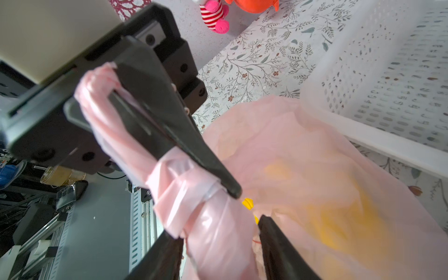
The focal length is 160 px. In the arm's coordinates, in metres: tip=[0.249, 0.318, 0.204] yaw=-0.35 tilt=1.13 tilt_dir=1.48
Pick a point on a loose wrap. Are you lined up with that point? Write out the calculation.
Loose wrap: pixel (179, 179)
Where the gripper would land if lowered vertically: (223, 226)
Offset right in the picture ≈ 0.008 m (as if seen from straight overhead; perspective puts the point's pixel left of the landing spot)
Offset up in the picture ≈ 0.009 m
Picture right, in the arm's axes = (cos(yaw), sin(yaw)) = (cos(-0.35), sin(-0.35)) = (0.939, -0.343)
Picture up, in the arm's axes = (-sin(yaw), cos(yaw)) = (0.343, 0.939)
Move = offset right × picture right + offset up × picture up = 0.008 × (0.939, -0.343) + 0.009 × (0.343, 0.939) = (0.011, 0.006) m
New position = tip + move = (0.249, 0.318) + (0.011, 0.006) = (0.260, 0.324) m
Length of the move = √(0.011² + 0.006²) = 0.013 m
Lined up (within 0.02 m)? 0.013 < 0.02, so yes
